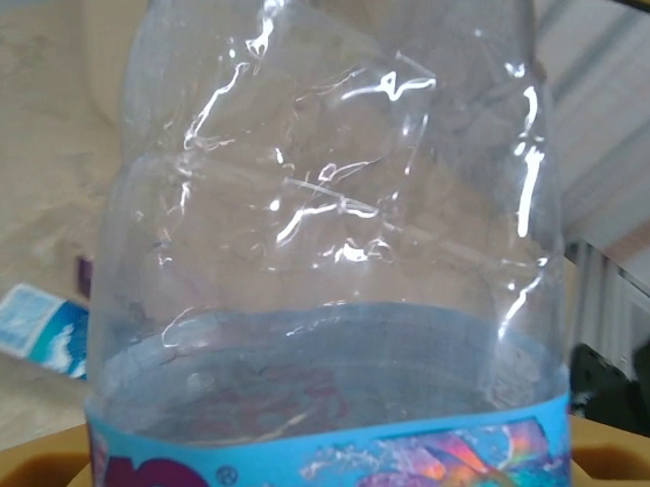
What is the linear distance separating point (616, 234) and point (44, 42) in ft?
2.510

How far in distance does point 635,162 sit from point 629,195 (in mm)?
48

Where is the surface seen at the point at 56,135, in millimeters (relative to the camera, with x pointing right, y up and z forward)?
(-243, 97, 407)

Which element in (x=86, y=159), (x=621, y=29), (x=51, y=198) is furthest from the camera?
(x=621, y=29)

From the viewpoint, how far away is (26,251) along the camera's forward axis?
0.335 m

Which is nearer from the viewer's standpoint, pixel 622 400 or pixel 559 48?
pixel 622 400

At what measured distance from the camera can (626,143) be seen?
1.934 feet

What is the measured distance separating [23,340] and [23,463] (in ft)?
0.725

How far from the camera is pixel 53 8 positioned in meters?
0.503

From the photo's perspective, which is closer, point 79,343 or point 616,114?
point 79,343

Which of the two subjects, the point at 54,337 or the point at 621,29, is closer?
the point at 54,337

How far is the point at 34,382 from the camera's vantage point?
0.942 feet

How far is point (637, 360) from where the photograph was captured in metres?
0.404

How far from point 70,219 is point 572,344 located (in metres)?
0.545

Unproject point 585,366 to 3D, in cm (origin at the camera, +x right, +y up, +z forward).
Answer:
(28.9, -13.6, 50.1)

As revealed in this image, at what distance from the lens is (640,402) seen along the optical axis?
1.317 ft

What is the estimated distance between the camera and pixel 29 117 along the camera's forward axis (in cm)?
40.7

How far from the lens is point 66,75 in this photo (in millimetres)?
454

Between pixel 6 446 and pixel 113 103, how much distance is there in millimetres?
295

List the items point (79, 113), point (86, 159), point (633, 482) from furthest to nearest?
point (79, 113) → point (86, 159) → point (633, 482)

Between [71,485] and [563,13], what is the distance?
2.156ft

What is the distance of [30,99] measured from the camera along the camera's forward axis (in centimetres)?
41.9

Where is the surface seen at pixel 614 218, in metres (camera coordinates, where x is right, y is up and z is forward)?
(0.413, 0.036, 0.648)
